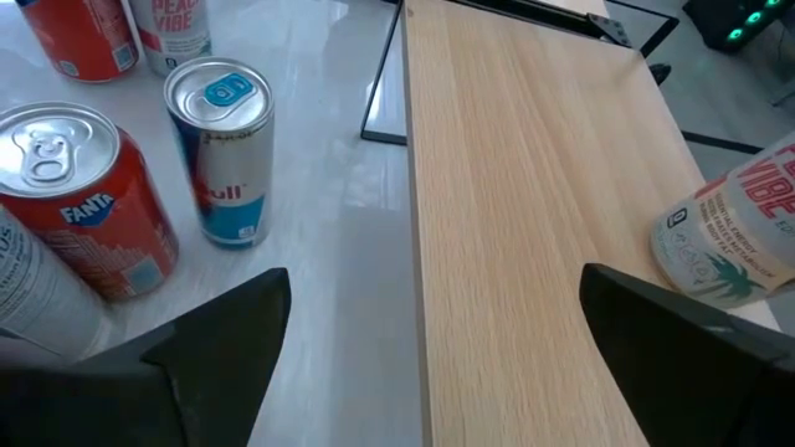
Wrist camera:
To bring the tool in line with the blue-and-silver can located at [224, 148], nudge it left.
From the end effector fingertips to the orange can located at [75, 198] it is seventeen centimetres.
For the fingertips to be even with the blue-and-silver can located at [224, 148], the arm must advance eleven centimetres.
